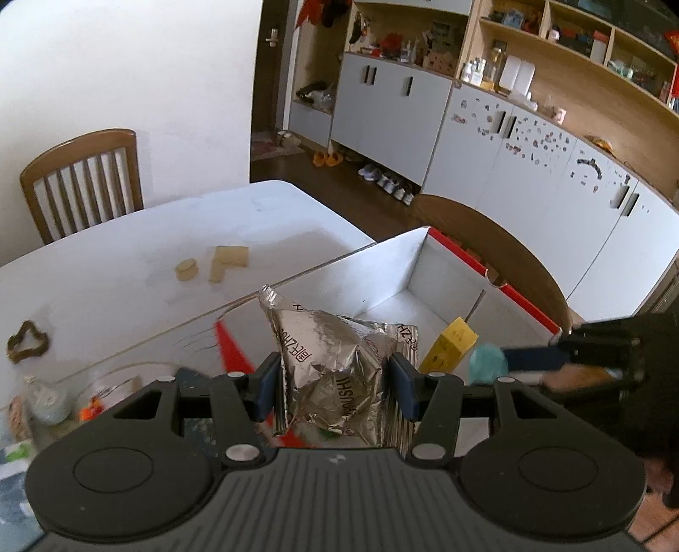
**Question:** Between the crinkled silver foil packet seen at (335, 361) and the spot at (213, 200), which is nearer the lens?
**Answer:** the crinkled silver foil packet seen at (335, 361)

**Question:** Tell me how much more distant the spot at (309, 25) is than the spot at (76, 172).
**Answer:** 144 cm

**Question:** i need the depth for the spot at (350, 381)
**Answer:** 13 cm

